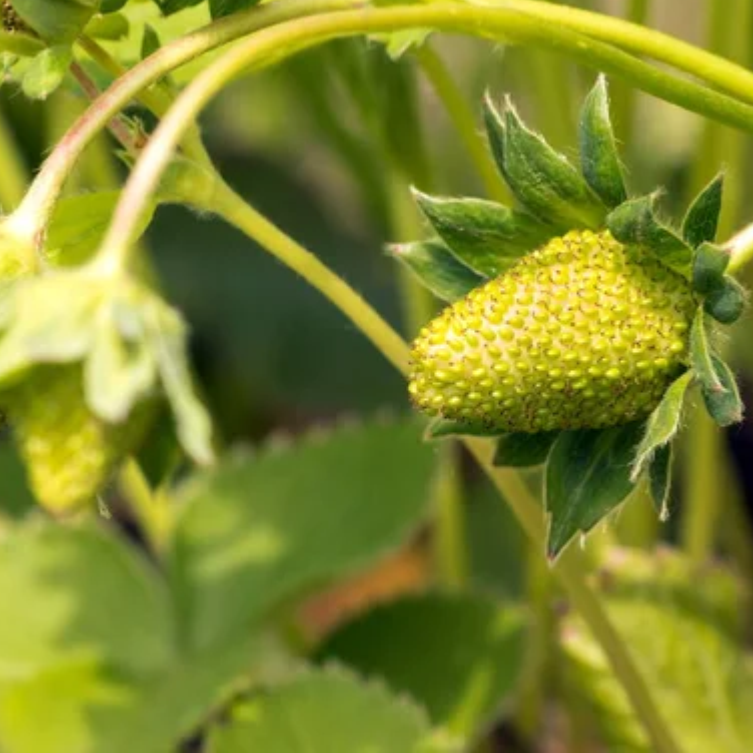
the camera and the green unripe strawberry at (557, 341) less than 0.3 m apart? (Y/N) Y
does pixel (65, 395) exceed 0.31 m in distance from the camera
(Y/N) N
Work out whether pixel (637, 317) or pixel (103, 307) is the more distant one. Pixel (637, 317) sits farther back.
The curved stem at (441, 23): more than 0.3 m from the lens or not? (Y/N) N
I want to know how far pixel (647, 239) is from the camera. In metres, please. 0.162 m, roughly.
